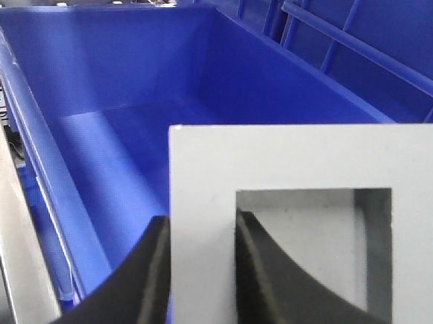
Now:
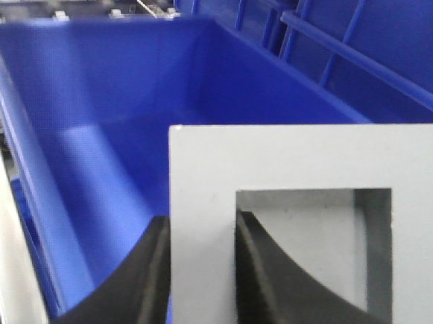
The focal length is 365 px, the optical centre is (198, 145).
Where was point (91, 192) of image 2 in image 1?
[94, 177]
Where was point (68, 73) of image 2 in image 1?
[71, 60]
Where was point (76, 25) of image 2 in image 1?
[78, 12]
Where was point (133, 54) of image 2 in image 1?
[136, 42]
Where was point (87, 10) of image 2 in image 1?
[89, 1]
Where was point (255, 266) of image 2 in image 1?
on the gripper
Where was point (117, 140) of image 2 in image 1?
[119, 127]
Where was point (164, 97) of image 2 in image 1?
[166, 86]
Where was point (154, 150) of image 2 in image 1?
[156, 137]
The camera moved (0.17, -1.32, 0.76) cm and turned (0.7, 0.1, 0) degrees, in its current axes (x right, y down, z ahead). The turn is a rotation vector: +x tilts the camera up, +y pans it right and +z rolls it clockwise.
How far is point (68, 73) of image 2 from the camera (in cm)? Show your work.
In image 1: (71, 60)
Lens distortion: small
With the camera's turn undone = (71, 60) rotated by (-0.7, -0.1, 0) degrees = (71, 65)
Disparity in y = 65 - 73 = -8 px, too small to triangulate
Depth ≈ 51.0 cm
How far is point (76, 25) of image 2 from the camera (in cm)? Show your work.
In image 1: (78, 12)
Lens distortion: small
With the camera's turn undone = (78, 12) rotated by (-0.7, -0.1, 0) degrees = (78, 17)
Disparity in y = 17 - 25 = -8 px, too small to triangulate
Depth ≈ 47.7 cm
